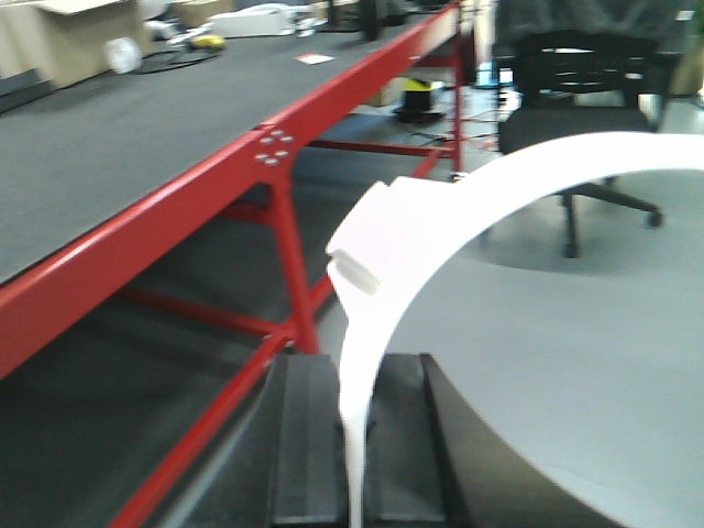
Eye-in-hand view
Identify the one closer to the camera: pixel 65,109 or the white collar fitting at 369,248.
the white collar fitting at 369,248
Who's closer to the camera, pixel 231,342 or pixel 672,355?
pixel 672,355
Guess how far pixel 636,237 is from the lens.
approximately 1.91 m
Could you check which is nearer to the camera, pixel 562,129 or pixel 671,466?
pixel 671,466
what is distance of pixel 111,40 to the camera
approximately 1.78 m
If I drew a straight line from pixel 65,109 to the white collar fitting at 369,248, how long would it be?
approximately 1.62 m
